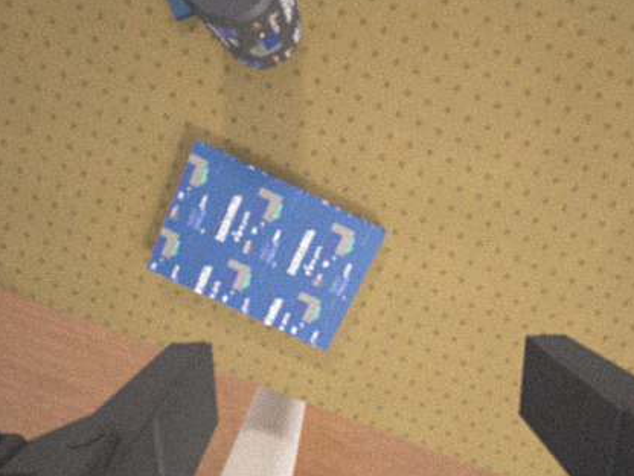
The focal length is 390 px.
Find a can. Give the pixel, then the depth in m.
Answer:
(244, 9), 0.261 m

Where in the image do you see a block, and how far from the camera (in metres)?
(174, 0), 0.359 metres

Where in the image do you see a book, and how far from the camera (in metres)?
(264,246), 0.368 metres

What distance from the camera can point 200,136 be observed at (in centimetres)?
38.5

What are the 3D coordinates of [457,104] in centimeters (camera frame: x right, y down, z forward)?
(13.3, -12.4, 36.2)

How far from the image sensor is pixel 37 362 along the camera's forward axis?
140.5 centimetres

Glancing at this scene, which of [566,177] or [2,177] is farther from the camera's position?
[2,177]

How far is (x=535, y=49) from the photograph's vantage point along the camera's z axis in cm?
35.0

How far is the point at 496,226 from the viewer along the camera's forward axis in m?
0.38

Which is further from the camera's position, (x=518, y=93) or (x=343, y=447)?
(x=343, y=447)

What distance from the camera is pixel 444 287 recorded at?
387 mm

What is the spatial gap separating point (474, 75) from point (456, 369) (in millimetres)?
294

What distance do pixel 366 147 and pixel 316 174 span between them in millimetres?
55

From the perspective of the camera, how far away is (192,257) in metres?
0.38

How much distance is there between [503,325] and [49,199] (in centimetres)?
48.2

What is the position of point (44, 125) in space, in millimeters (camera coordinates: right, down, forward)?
(-263, -108, 395)

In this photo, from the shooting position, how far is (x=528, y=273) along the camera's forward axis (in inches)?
14.91

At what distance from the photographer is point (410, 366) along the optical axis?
40.2 centimetres

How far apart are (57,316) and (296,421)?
1.17 m
